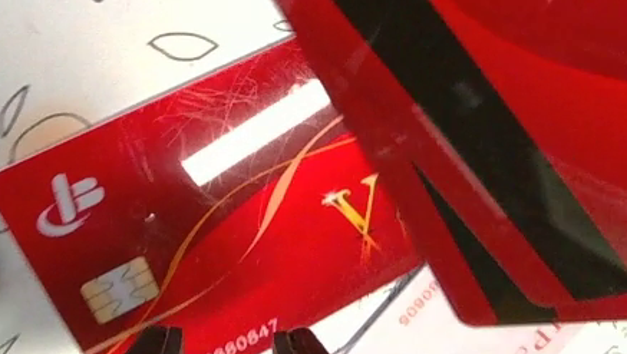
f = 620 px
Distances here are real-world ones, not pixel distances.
The direct distance between the spot at pixel x=360, y=252 and the spot at pixel x=132, y=293 works out to 4.3cm.
The range from the camera to the spot at pixel x=73, y=261 is 9.2cm.
In this image, the depth of the spot at pixel x=132, y=293 is roughly 9.9cm.
A string stretched from the spot at pixel x=357, y=59 to the spot at pixel x=349, y=162 would measure 2.2cm.
